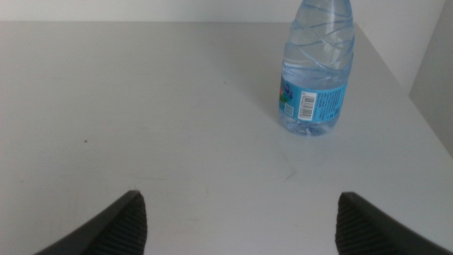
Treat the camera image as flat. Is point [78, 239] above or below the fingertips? Below
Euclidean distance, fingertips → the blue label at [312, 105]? 215 mm
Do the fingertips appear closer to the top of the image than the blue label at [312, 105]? No
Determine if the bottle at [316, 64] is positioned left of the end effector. No
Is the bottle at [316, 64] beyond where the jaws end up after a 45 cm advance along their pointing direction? No
